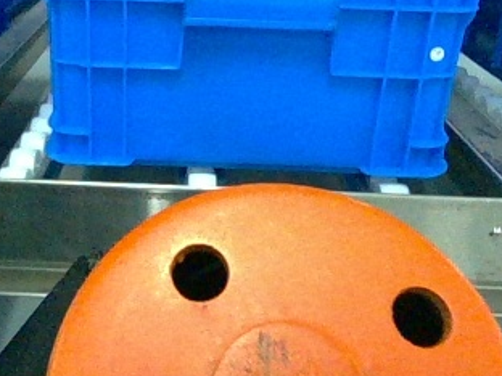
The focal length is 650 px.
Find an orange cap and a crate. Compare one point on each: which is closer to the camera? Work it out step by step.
Orange cap: pixel (274, 343), depth ≈ 6.7 cm
Crate: pixel (221, 40), depth ≈ 46.1 cm
Depths: 6.7 < 46.1
Answer: orange cap
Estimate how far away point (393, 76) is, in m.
0.468
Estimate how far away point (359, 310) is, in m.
0.068
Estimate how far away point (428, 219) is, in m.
0.453
